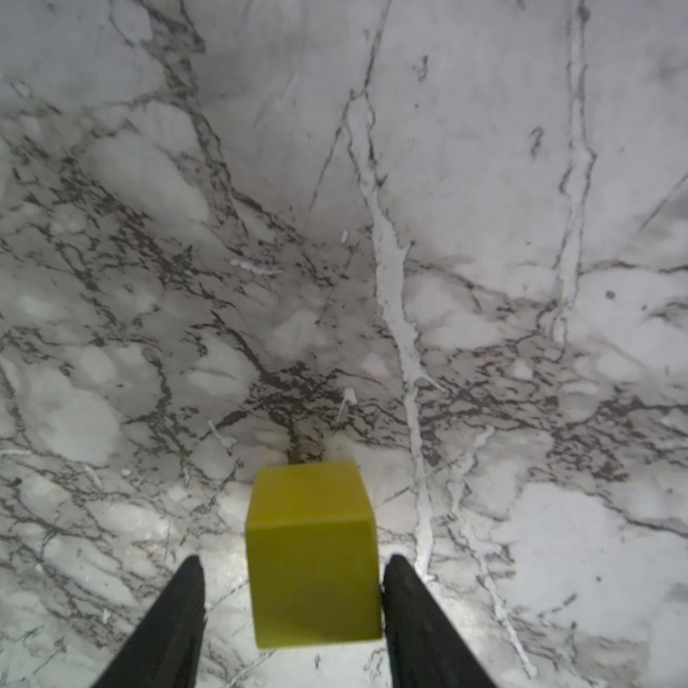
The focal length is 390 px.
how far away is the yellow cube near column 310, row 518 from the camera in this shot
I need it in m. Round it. Approximately 0.09 m
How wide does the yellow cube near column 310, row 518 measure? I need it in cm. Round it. Approximately 3 cm
